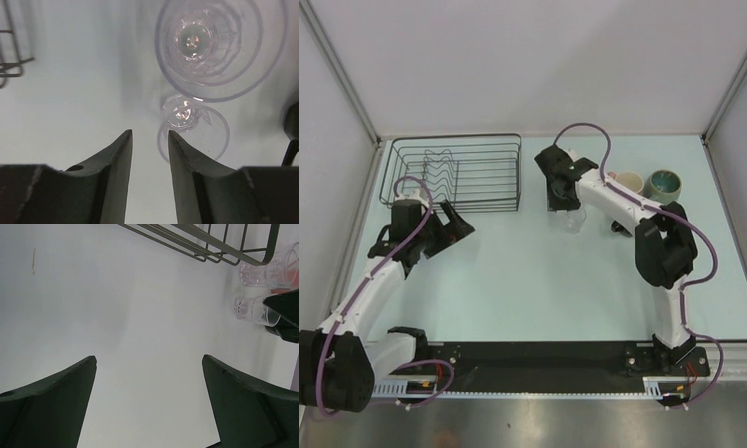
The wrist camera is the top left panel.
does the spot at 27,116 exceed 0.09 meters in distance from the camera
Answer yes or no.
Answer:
yes
